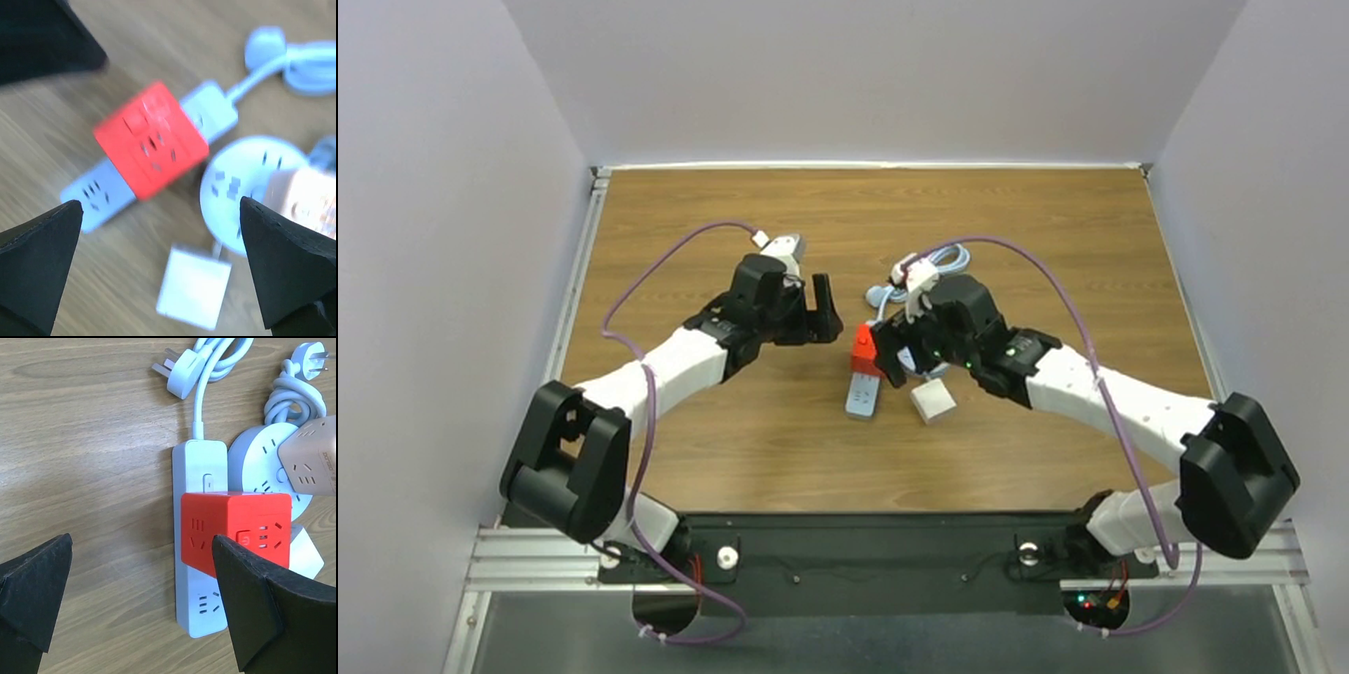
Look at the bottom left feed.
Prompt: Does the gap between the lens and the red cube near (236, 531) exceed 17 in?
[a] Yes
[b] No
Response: [b] No

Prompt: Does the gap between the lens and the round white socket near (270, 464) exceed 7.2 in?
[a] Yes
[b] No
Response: [a] Yes

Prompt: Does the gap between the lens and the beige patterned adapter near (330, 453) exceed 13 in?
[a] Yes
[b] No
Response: [b] No

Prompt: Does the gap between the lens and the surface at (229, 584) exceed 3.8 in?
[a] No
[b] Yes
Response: [b] Yes

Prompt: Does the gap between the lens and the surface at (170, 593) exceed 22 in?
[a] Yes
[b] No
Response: [b] No

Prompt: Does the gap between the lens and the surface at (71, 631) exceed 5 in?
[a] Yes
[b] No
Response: [a] Yes

